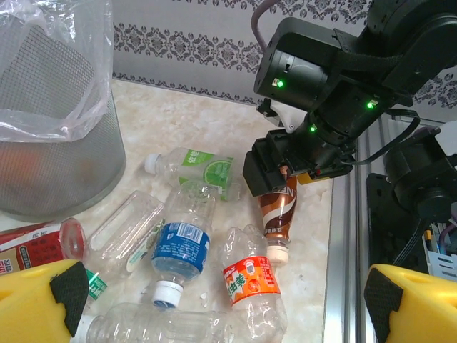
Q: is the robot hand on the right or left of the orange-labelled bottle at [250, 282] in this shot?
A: left
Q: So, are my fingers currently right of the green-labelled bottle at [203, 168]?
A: yep
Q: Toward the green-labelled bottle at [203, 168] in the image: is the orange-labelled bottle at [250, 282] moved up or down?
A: up
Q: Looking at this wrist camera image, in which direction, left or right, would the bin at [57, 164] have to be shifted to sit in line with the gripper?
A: right
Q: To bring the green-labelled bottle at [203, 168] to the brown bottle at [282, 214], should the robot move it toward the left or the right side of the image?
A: right
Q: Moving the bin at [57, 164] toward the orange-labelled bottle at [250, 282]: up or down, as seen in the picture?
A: down
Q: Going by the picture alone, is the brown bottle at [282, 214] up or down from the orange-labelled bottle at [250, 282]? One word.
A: up
